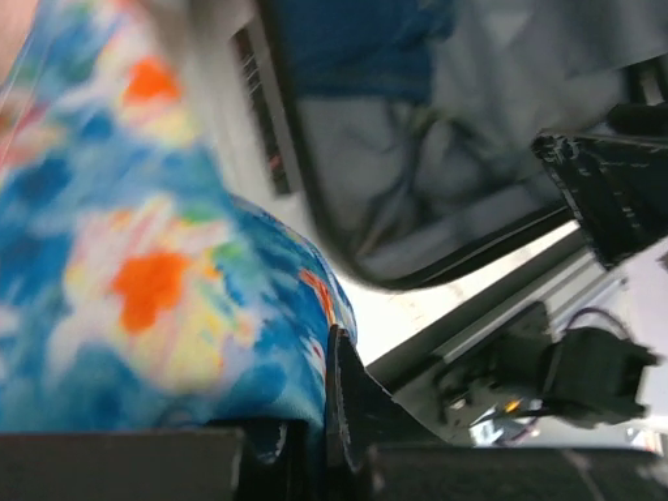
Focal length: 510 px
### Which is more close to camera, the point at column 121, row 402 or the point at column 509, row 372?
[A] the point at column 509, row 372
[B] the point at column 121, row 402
B

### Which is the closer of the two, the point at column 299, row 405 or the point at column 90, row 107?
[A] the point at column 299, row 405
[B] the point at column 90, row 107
A

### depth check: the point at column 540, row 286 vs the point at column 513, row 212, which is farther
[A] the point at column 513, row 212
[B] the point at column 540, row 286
B

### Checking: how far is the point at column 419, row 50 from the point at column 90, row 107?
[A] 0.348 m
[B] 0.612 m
A

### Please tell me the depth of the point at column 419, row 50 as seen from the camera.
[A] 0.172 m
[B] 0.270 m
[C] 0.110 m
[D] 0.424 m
D

